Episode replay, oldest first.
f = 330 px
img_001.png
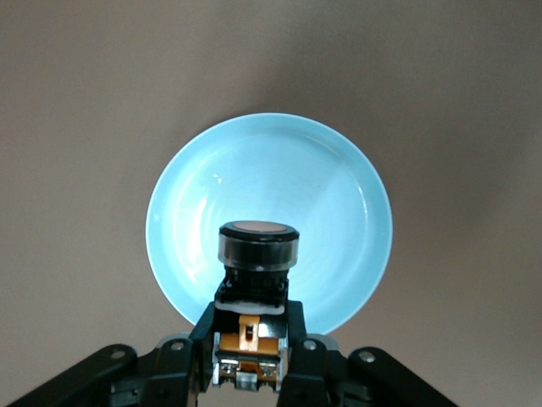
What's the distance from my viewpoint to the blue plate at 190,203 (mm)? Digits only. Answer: 247
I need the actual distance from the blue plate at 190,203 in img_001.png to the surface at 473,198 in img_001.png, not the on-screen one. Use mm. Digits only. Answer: 227
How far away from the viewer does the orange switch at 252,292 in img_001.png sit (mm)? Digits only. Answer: 138
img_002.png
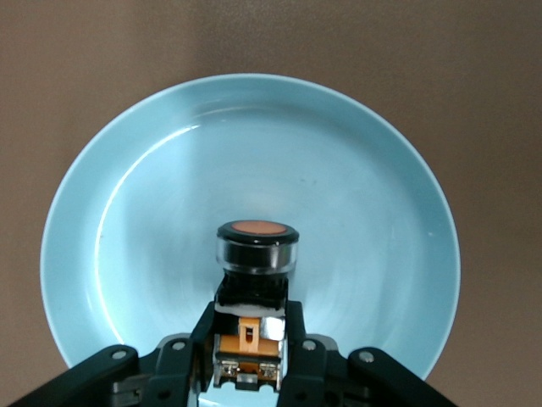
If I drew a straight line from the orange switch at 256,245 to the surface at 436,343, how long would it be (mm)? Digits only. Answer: 101
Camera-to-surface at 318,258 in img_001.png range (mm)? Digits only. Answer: 267
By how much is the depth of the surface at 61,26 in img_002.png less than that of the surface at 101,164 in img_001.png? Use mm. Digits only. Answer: 103
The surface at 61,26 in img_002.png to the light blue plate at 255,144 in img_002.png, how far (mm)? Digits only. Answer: 97
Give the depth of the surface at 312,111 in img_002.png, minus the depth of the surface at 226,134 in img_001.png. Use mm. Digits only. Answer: -91
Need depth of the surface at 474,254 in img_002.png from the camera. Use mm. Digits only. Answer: 164
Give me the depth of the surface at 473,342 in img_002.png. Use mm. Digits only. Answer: 174
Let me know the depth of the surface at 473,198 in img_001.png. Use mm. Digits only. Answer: 267
